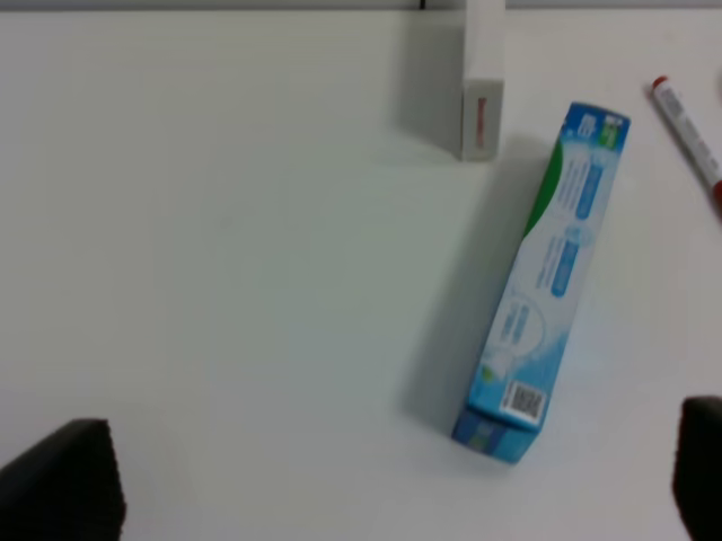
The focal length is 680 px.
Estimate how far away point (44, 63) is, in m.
0.543
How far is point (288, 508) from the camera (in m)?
0.370
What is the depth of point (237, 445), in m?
0.387
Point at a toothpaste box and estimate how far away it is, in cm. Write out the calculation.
Pixel: (543, 282)
Edge pixels: (513, 270), (581, 294)
Size in pixels = √((581 - 513)² + (294 - 270)²) = 72 px
Real size ≈ 4.0 cm
Depth = focal length · real size / size in pixels = 680 · 4.0 / 72 = 37.8 cm
